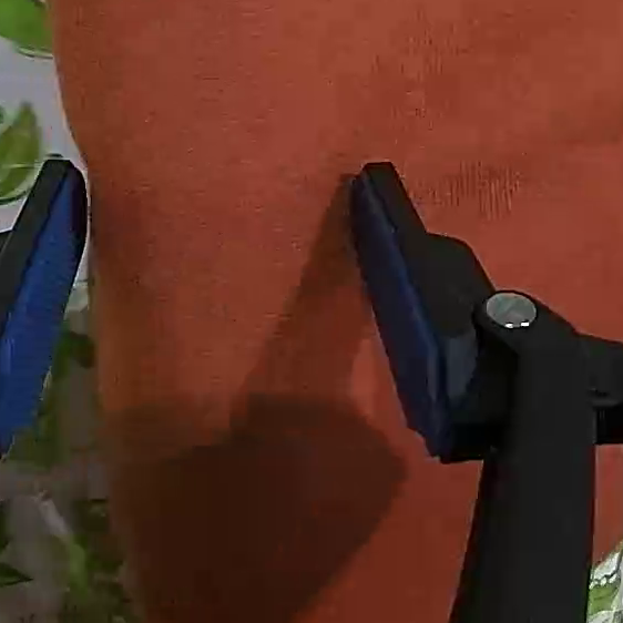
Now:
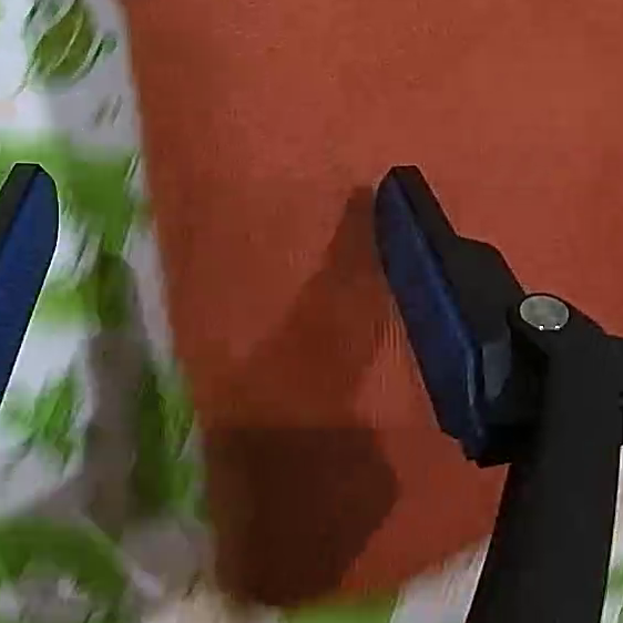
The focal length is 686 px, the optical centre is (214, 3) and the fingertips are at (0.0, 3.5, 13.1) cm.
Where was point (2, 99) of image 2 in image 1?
out of view
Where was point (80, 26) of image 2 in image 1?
[26, 138]
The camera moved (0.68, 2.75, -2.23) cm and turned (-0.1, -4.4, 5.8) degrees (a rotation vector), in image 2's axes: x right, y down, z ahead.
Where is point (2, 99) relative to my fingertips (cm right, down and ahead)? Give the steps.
Match in image 1: out of view, so can't triangulate
Depth ≈ 16.1 cm
Right of the camera ≈ -5.2 cm
Down from the camera ≈ 2.3 cm
Offset = (right, down, depth) - fingertips = (-5.2, 2.3, 16.1) - (0.0, 3.5, 13.1) = (-5.2, -1.2, 3.0) cm
Between the fingers? no
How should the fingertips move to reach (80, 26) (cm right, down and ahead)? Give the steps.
Match in image 1: (26, 138)
Lens distortion: small
With the camera's turn undone = (26, 138) rotated by (0.1, 4.4, -5.8) degrees = (96, 150)
Parallax in y = 150 - 26 = 124 px
Pixels from centre = 150 - 3 = 147 px
Depth = (focal length * move down - pixels from centre * move ahead) / parallax = (686 * 2.75 - 147 * (-2.23)) / 124 = (1886.5 - (-327.81)) / 124 = 2214.31 / 124 = 17.9 cm
Right of the camera = (x - centre x) * depth / focal length = (80 - 214) * 17.9 / 686 = -3.5 cm
Down from the camera = (y - centre y) * depth / focal length = (26 - 3) * 17.9 / 686 = 0.6 cm
Offset = (right, down, depth) - fingertips = (-3.5, 0.6, 17.9) - (0.0, 3.5, 13.1) = (-3.5, -2.9, 4.8) cm
Between the fingers? no
